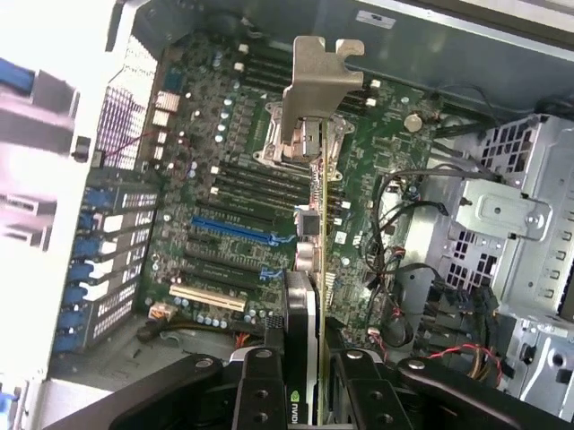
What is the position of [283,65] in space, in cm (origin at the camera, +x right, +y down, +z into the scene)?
(-0.3, -16.9, 38.8)

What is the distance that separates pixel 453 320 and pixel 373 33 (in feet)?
0.901

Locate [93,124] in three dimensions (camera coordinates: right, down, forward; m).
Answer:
(-0.136, -0.067, 0.246)

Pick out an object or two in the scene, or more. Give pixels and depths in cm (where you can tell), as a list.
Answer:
- gpu (320, 233)
- motherboard (215, 171): 37.6 cm

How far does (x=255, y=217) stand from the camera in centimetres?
39.5

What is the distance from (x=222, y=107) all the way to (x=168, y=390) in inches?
13.80

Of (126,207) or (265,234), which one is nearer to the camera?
(126,207)

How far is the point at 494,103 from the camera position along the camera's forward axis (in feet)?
1.261

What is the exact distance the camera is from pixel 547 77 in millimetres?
290

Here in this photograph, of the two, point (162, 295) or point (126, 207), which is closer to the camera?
point (126, 207)

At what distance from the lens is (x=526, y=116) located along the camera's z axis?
1.256 feet

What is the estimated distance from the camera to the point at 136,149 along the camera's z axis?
354 mm

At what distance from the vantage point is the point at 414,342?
14.53 inches

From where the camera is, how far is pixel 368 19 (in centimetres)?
28.2

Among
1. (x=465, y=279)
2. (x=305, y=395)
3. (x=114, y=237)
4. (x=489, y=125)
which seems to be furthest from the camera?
(x=489, y=125)

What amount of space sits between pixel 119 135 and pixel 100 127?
33 mm

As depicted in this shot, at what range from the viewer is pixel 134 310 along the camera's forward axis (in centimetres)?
40.7

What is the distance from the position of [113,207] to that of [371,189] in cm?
26.6
